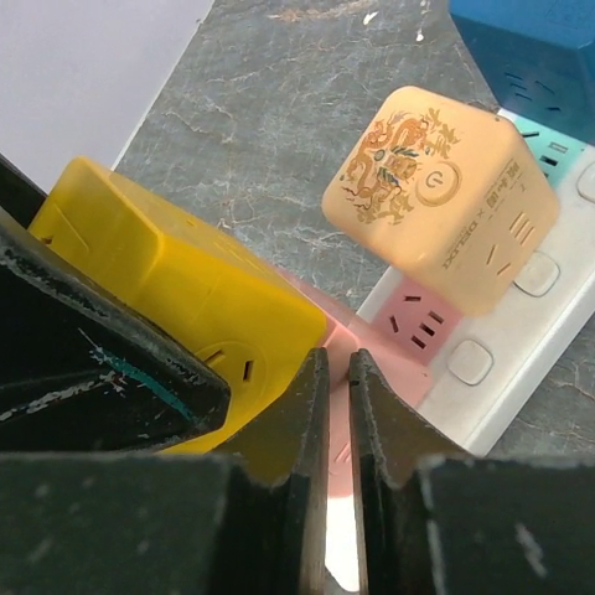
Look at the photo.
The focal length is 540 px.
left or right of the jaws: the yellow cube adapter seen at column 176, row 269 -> left
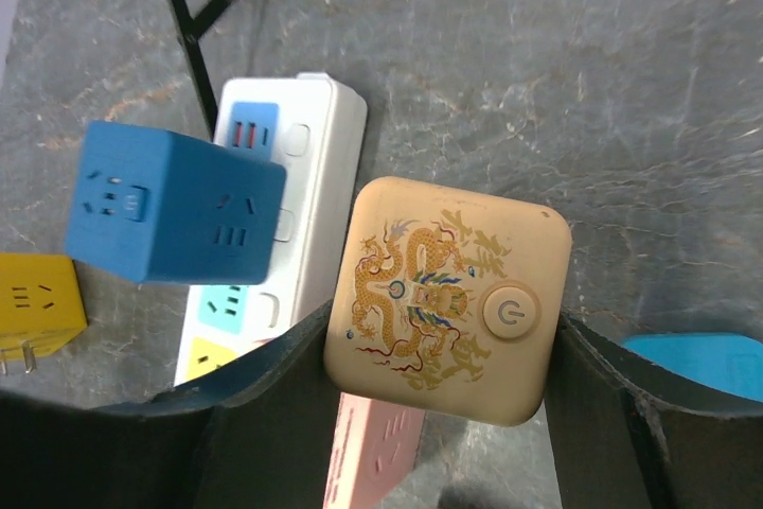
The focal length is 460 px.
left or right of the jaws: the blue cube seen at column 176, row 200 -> left
